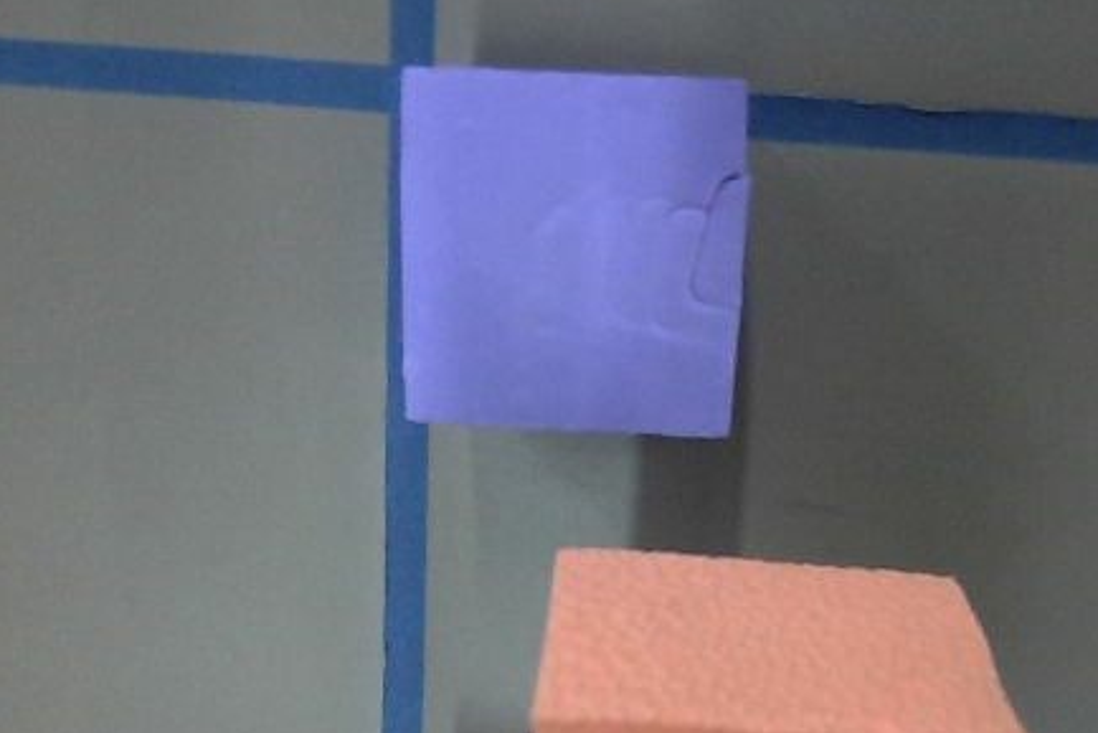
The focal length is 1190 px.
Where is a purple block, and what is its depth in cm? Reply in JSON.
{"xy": [574, 201], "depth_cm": 20.9}
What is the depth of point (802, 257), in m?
0.268
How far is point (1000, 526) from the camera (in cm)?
28.0
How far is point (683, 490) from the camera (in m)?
0.280
